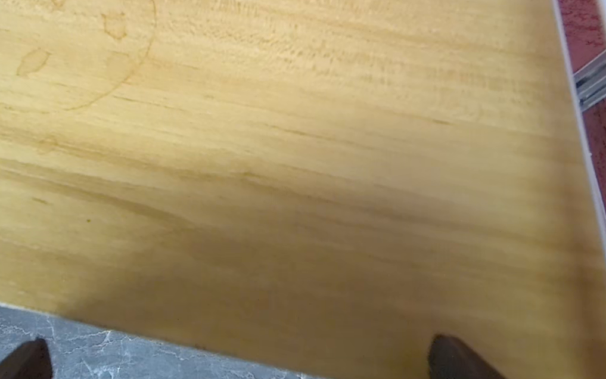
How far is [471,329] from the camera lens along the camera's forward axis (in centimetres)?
11.7

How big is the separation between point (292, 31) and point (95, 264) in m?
0.094

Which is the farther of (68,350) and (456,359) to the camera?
(68,350)

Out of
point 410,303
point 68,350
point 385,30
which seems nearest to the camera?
point 410,303

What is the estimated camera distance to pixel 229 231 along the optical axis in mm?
111

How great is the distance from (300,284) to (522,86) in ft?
0.326

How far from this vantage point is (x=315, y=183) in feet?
0.396

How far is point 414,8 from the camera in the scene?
0.492 ft

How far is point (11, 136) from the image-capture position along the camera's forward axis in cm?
10.5

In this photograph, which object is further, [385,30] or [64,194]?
[385,30]

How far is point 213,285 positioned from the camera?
4.18 inches

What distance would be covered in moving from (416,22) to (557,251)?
7.9 cm

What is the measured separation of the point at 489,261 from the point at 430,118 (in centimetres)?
4.2

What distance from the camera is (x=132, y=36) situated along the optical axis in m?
0.124

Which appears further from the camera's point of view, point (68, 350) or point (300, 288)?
point (68, 350)

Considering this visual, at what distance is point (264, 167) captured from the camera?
4.68 inches

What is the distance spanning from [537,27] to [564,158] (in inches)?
1.93

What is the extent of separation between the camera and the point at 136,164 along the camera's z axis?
11.1 cm

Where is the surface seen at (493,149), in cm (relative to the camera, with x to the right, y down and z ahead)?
(5.8, -1.3, 13.6)

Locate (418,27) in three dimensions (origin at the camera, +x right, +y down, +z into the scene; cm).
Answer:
(4.0, -5.5, 14.7)

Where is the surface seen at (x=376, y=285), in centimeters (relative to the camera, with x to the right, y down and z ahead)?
(1.8, 2.3, 11.5)

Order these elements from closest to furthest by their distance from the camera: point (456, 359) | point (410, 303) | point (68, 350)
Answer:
point (456, 359) → point (410, 303) → point (68, 350)

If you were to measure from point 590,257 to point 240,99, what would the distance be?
0.352 ft
